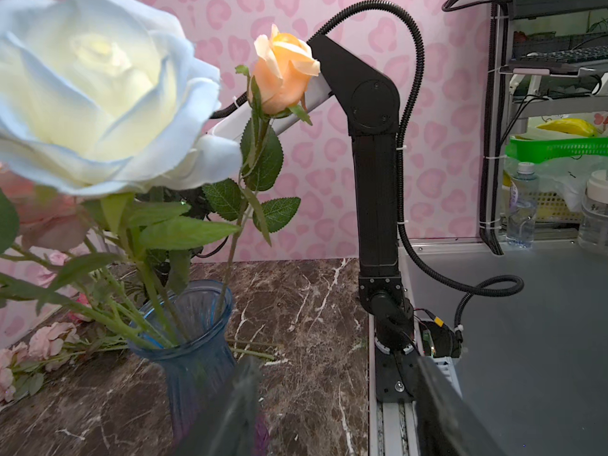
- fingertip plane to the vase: 14.4 centimetres
